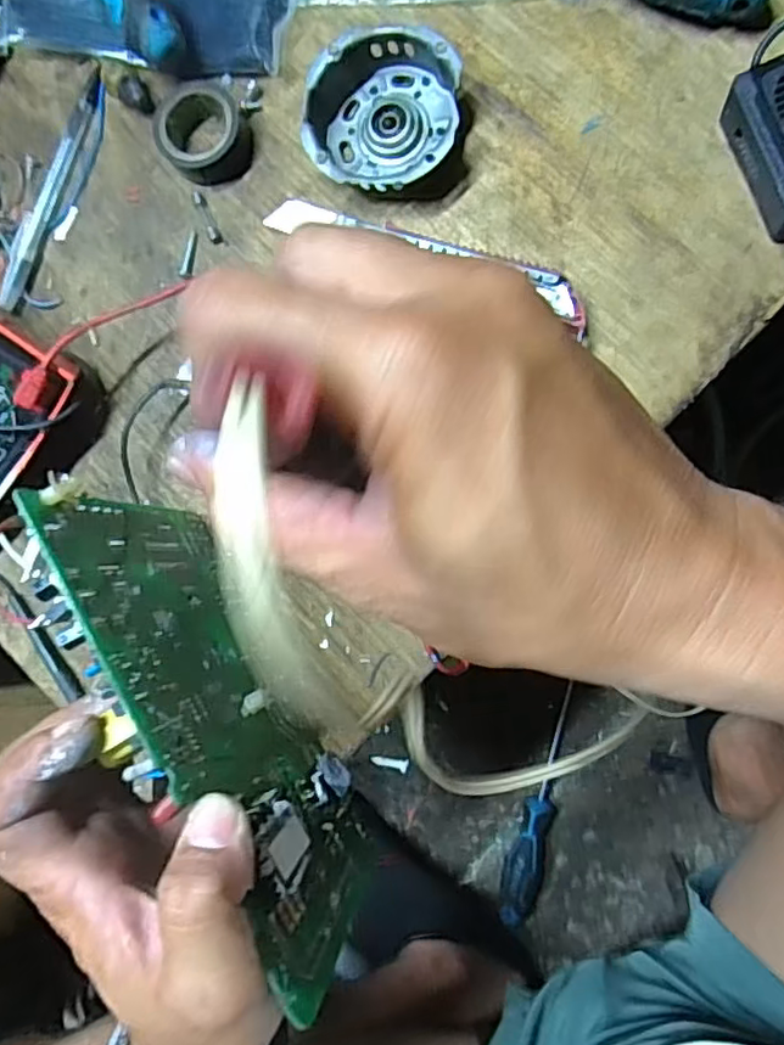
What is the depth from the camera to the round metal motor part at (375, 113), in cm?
37.3
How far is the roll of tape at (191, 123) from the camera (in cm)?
39.2
